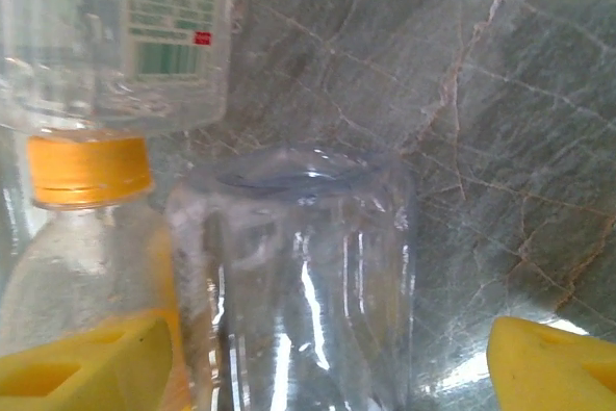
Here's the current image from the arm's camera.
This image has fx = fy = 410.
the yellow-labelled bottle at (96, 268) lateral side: left
